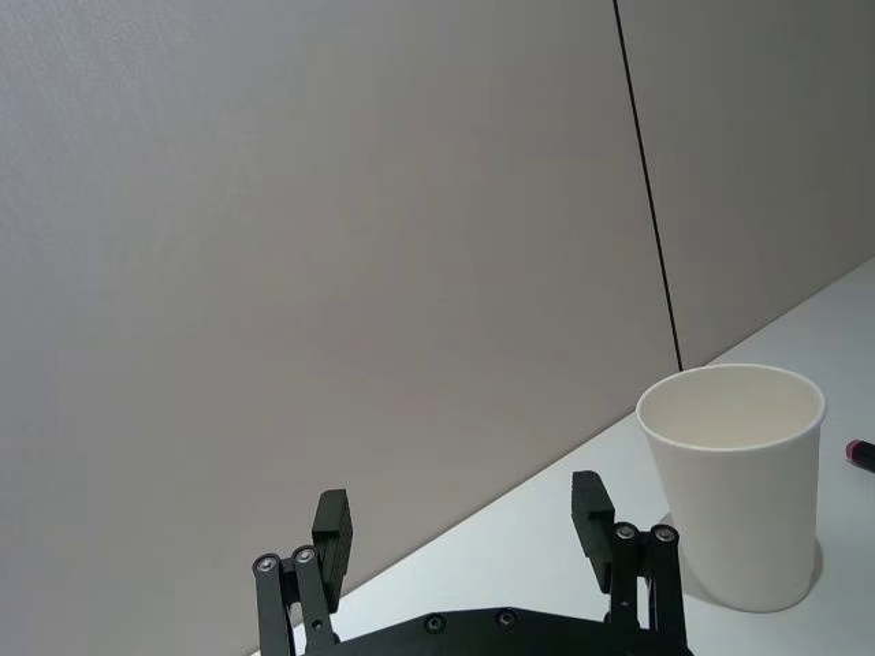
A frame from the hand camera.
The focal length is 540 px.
Judging by the image, how wide do you think the cup at pixel (733, 429) is?
[A] 7.3 cm
[B] 13.6 cm
[C] 3.9 cm
-> [A]
How far back from the lens is the cup at pixel (733, 429)?
[A] 147.5 cm
[B] 30.9 cm
[C] 67.5 cm
-> [B]
What would the cup at pixel (733, 429) measure tip to tip?
[A] 25.5 cm
[B] 12.8 cm
-> [B]
